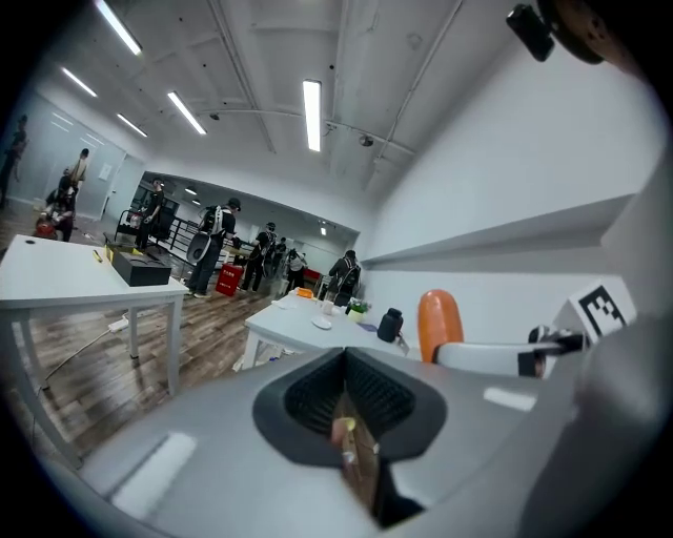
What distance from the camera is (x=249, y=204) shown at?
4.650 m

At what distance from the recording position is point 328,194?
3.315m

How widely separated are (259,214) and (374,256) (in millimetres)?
4325

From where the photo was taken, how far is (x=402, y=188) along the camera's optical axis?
2030 mm

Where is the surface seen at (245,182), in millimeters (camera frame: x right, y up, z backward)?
(-2162, 2025, -3109)

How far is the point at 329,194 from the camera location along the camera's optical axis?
331.7 centimetres

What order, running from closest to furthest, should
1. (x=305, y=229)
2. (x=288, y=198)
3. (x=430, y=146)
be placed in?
(x=430, y=146), (x=288, y=198), (x=305, y=229)

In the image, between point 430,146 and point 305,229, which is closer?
point 430,146

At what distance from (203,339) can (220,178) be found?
3.769 meters

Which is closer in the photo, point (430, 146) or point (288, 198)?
point (430, 146)

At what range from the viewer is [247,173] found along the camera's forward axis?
3.110m

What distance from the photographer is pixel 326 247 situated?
529.4 cm

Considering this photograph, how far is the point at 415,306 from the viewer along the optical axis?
1.222 m

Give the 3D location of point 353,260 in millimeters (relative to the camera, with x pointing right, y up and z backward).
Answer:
(249, 153, -2599)

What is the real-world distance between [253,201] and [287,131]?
2923 millimetres

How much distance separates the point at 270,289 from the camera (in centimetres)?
405.7

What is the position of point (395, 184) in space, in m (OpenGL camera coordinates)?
(0.965, 1.438, -2.413)

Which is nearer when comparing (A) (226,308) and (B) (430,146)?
(B) (430,146)

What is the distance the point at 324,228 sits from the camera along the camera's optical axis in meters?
5.218

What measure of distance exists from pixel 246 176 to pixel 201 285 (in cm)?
268.8

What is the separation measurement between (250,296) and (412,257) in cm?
296.0

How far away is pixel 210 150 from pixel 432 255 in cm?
541.8

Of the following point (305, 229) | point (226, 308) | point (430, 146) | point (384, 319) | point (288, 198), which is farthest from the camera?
point (305, 229)
